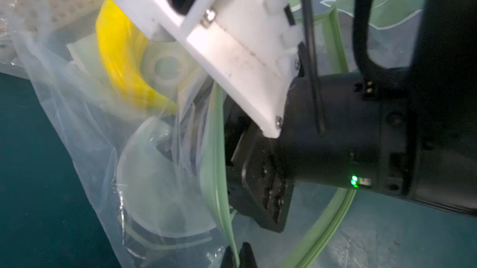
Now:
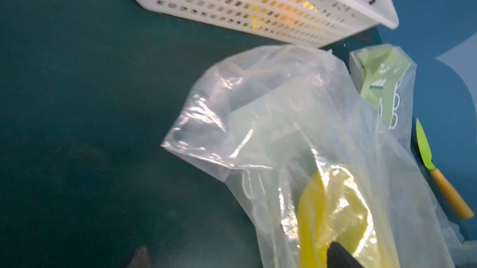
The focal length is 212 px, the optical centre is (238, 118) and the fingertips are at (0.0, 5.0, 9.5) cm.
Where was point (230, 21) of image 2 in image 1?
[72, 11]
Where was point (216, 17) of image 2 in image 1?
[58, 17]
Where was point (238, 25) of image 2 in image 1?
[80, 9]
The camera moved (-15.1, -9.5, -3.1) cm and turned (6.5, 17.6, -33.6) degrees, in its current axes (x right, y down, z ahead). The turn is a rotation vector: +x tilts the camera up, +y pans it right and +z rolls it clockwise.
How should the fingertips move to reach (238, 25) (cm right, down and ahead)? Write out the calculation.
In image 1: (80, 9)
Lens distortion: small
With the camera's turn undone = (80, 9) rotated by (-6.5, -17.6, 33.6) degrees = (82, -86)
Parallax in x = 82 - 238 = -156 px
Pixels from centre = 82 - 238 = -156 px
Depth = (focal length × move right - pixels from centre × move ahead) / parallax = (212 × (-15.1) - (-156) × (-3.1)) / (-156) = (-3201.2 - 483.6) / (-156) = -3684.8 / (-156) = 23.6 cm
Right of the camera ≈ 0.0 cm
Down from the camera ≈ -9.7 cm
Offset = (right, down, depth) - fingertips = (0.0, -9.7, 23.6) - (0.0, 5.0, 9.5) = (0.0, -14.7, 14.1) cm
Between the fingers? no
